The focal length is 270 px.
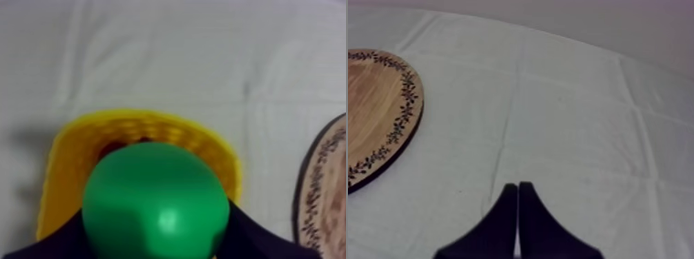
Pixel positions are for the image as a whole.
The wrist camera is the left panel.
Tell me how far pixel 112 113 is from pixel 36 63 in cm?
23.1

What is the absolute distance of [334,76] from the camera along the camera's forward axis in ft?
1.266

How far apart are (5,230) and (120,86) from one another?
0.994ft

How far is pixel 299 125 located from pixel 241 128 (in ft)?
0.310

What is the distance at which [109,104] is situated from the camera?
38.4 cm

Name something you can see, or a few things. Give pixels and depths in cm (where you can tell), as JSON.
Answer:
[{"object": "pear", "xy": [154, 204]}, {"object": "basket", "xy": [68, 148], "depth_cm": 28.0}]

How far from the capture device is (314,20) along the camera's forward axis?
1.346ft

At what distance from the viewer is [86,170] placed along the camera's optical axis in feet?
1.070

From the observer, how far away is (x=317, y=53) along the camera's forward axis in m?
0.396

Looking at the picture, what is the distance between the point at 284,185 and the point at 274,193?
1.9 cm

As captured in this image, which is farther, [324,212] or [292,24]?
[292,24]

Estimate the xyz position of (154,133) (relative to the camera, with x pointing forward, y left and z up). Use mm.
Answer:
(304, 21, -4)

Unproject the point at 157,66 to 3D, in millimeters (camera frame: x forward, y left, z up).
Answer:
(394, 23, 95)

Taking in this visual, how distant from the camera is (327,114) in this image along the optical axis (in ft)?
1.218

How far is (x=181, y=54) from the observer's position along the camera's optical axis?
1.304 feet

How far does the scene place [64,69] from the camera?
40.2cm

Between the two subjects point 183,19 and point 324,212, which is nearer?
point 324,212
